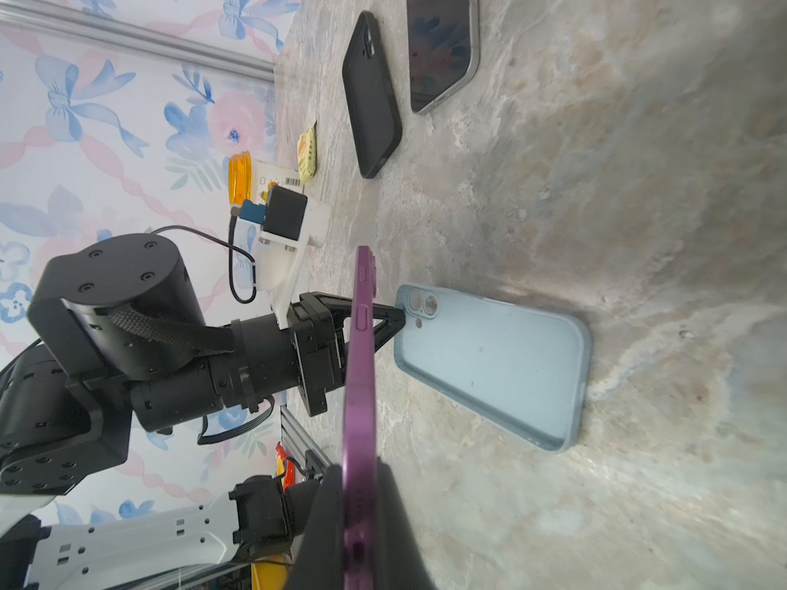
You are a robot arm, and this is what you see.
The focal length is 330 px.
- the light blue case at <501, 355> physical width: 0.078 m
- the phone case at <374, 117> vs the purple case at <360, 480> closest: The purple case
